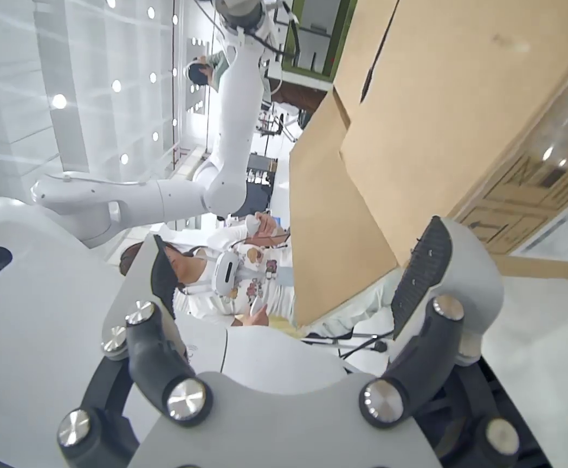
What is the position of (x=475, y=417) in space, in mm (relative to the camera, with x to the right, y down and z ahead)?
(50, 48, 63)

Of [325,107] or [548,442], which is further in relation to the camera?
[325,107]

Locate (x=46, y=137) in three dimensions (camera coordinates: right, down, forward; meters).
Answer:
(-3.681, -1.475, 3.886)

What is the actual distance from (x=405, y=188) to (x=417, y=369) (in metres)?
0.11

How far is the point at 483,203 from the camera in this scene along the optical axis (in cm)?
11.0

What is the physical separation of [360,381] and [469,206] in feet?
0.31

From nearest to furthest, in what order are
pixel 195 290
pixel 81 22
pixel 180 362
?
pixel 180 362 → pixel 195 290 → pixel 81 22

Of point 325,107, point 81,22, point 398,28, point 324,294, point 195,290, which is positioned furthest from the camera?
point 81,22

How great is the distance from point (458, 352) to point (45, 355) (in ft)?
1.08

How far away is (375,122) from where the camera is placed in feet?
0.63

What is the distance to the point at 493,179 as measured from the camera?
98 mm

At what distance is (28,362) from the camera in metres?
0.23

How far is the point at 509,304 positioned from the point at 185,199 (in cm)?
56.2

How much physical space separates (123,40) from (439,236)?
663.2 centimetres

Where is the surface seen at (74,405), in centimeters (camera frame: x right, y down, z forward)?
(-20.0, 16.4, 24.3)

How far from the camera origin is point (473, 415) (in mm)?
63

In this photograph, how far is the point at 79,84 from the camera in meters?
4.13

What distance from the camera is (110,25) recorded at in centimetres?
432.1

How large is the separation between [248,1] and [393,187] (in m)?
0.35

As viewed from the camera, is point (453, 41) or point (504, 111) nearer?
point (504, 111)

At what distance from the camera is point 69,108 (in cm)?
407.6

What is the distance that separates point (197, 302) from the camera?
975 mm

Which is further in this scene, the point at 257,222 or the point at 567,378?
the point at 257,222
